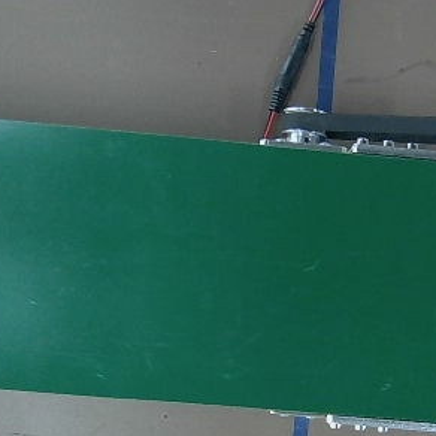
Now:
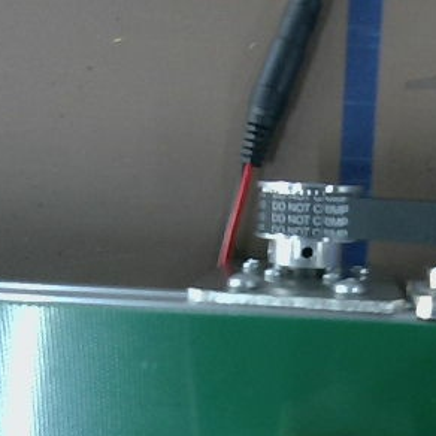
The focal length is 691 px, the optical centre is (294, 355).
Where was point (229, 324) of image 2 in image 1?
[277, 154]
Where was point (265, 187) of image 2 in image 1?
[288, 110]
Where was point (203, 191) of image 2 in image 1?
[250, 125]
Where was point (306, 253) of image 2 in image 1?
[306, 137]
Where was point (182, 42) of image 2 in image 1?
[244, 54]
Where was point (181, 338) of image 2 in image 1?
[257, 159]
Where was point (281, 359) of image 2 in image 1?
[298, 169]
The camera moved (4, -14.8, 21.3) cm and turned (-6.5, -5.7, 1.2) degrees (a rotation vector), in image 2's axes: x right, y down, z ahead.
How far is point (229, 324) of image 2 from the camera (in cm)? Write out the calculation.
In image 1: (277, 154)
Lens distortion: small
With the camera's turn undone = (277, 154) rotated by (6.5, 5.7, -1.2) degrees = (341, 65)
Shift in y = 65 - 324 = -259 px
Pixels from centre = 65 - 355 = -290 px
Depth = (focal length · move down - pixels from centre · move ahead) / shift = (691 · (-14.8) - (-290) · 21.3) / (-259) = (-10226.8 - (-6177)) / (-259) = -4049.8 / (-259) = 15.6 cm
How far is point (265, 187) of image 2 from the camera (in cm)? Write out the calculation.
In image 1: (288, 110)
Lens distortion: small
With the camera's turn undone = (288, 110) rotated by (6.5, 5.7, -1.2) degrees = (352, 16)
Shift in y = 16 - 187 = -171 px
Pixels from centre = 16 - 355 = -339 px
Depth = (focal length · move down - pixels from centre · move ahead) / shift = (691 · (-14.8) - (-339) · 21.3) / (-171) = (-10226.8 - (-7220.7)) / (-171) = -3006.1 / (-171) = 17.6 cm
